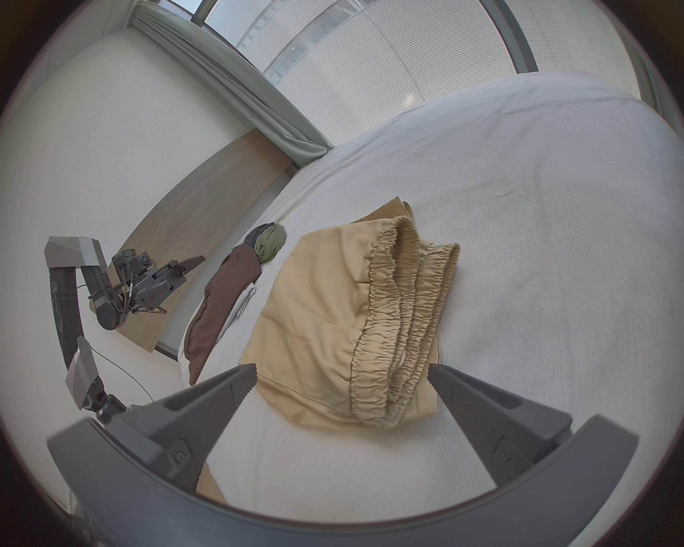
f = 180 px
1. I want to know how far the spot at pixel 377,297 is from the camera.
15.4 cm.
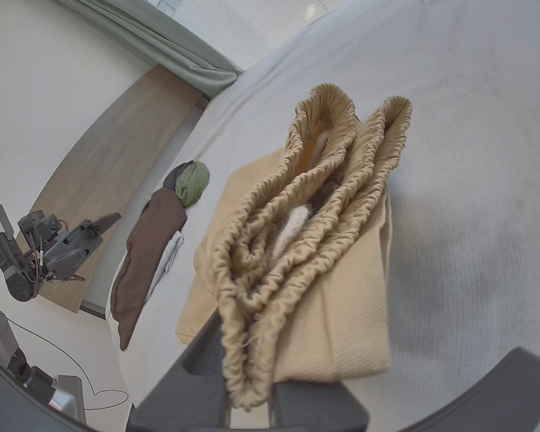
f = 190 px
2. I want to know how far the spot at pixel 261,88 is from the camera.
52.3 cm.
